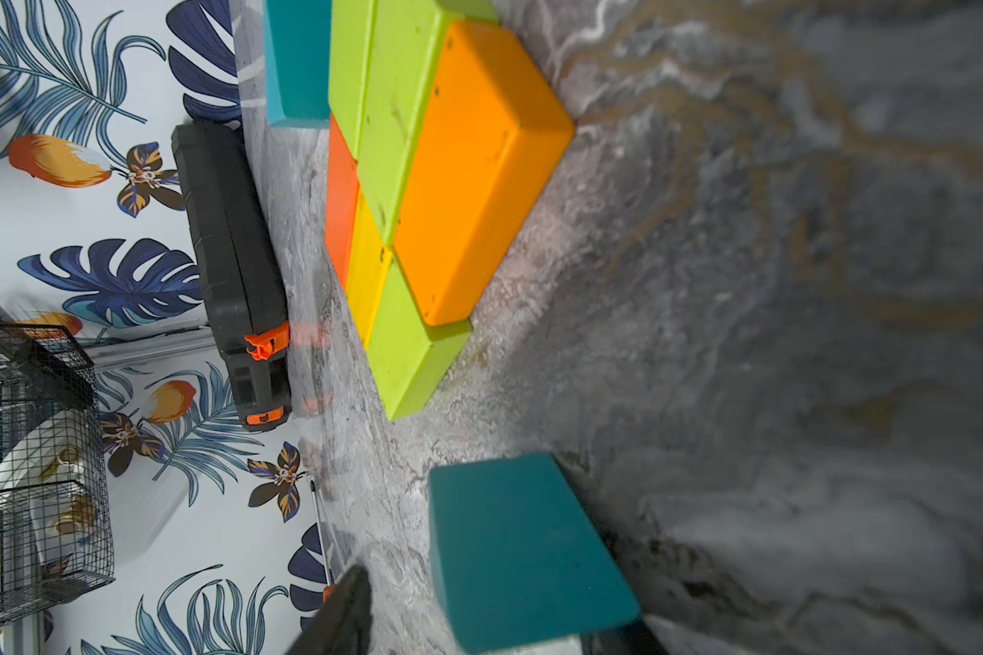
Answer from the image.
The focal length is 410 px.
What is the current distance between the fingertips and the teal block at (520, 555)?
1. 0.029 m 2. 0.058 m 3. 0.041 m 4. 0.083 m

1.

